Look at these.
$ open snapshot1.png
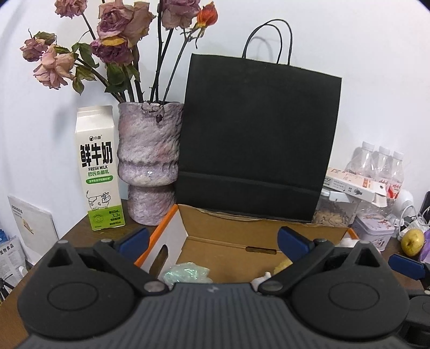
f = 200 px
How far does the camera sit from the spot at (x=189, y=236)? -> ~36.5 cm.
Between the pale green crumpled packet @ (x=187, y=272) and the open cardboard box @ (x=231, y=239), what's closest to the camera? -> The pale green crumpled packet.
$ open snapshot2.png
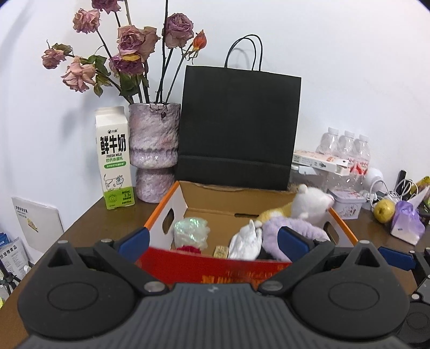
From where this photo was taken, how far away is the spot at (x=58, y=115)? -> ~52.5 cm.
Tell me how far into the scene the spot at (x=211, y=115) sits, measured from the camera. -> ~41.4 cm.
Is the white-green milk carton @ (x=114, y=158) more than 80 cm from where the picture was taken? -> No.
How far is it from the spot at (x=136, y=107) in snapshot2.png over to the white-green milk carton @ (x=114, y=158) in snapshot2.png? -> ~12.2 cm.
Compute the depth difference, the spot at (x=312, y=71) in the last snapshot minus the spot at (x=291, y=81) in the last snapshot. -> ~9.1 cm.
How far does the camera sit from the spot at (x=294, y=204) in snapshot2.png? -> ~28.0 cm.
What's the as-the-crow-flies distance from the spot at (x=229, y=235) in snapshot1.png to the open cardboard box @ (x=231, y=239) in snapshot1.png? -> ~0.9 cm.
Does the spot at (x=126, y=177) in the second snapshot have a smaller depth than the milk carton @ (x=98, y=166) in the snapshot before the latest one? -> No.
